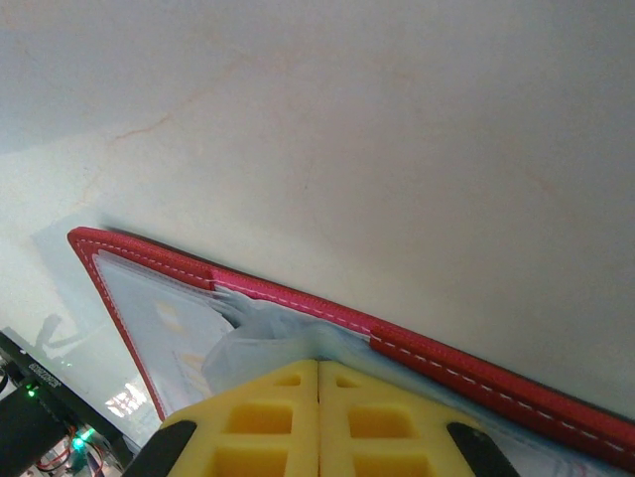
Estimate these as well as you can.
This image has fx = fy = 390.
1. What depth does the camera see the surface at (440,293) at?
0.067 m.
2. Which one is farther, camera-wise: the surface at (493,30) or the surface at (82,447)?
The surface at (82,447).
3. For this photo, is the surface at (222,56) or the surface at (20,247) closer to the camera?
The surface at (222,56).
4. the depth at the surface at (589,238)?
0.049 m.
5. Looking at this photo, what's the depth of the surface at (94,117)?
0.099 m.
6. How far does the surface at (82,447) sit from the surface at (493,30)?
0.457 m.
